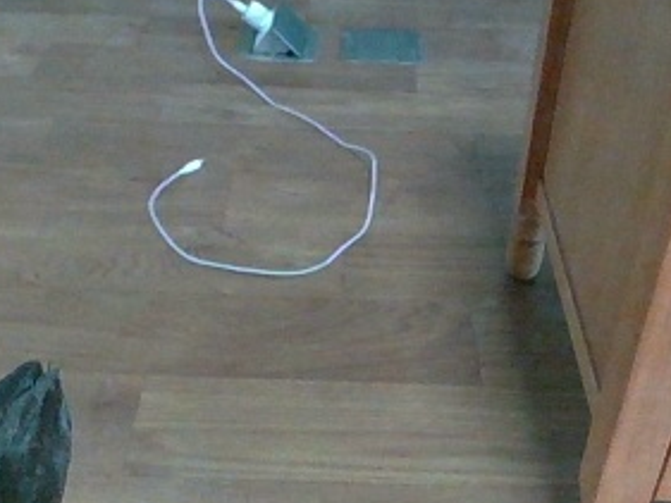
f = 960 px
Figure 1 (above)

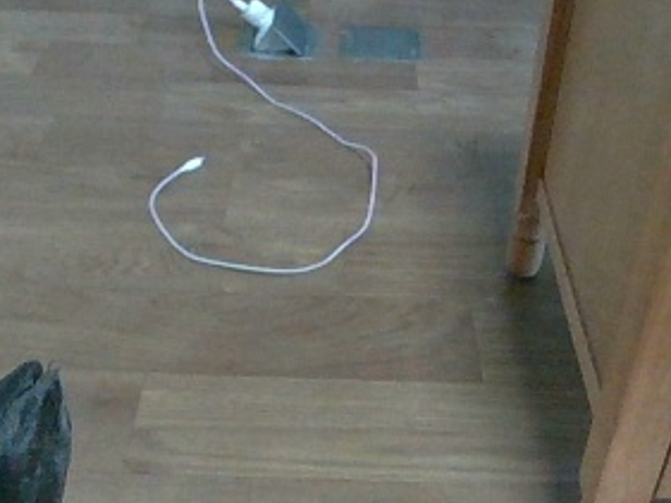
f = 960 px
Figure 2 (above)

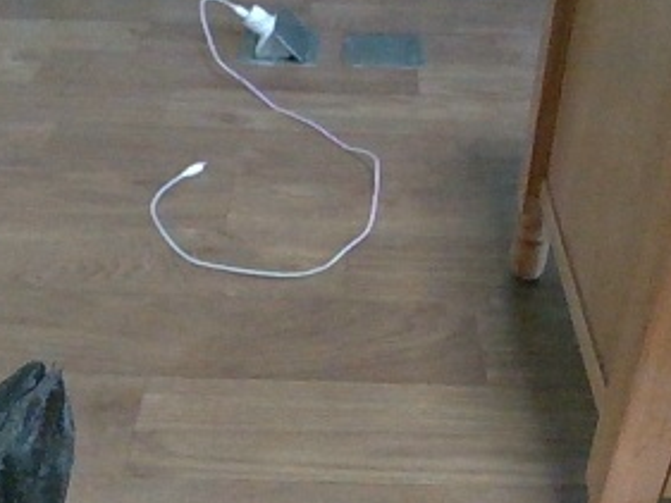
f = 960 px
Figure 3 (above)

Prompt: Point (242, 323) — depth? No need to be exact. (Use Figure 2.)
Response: Estimated at 93cm.

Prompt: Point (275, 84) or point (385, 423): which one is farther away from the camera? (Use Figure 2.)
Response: Point (275, 84), I'd say.

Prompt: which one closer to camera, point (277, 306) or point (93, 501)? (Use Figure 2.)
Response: Point (93, 501) is nearer the lens.

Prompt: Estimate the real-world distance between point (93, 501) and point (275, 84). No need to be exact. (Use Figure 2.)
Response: Around 74cm, point to point.

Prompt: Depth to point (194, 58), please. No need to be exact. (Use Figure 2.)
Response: The camera is 141cm from point (194, 58).

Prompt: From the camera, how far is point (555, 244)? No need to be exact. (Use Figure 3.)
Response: Maybe 84cm.

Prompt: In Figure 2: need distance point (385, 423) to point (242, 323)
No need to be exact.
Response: It's about 19cm.

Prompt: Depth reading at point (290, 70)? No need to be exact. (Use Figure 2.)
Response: Maybe 139cm.

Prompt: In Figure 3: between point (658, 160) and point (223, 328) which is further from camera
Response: Point (223, 328) is further away.

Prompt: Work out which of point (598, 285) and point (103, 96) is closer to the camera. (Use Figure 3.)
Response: Should be point (598, 285).

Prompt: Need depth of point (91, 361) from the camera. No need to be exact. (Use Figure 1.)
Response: 89cm, roughly.

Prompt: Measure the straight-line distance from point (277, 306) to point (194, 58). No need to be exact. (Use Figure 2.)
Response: The distance is about 59cm.

